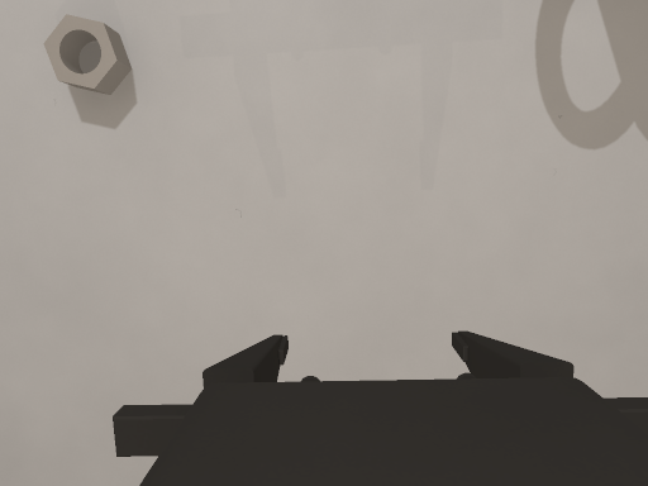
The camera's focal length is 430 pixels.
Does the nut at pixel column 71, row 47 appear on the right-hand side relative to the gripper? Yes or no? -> no
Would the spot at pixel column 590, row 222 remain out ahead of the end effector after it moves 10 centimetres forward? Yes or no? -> no
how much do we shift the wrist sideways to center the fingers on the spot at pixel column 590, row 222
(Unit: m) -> right: 0.102 metres
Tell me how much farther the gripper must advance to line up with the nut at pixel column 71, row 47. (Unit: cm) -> ~3.7 centimetres
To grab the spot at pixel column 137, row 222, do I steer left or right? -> left
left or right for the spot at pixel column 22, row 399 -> left
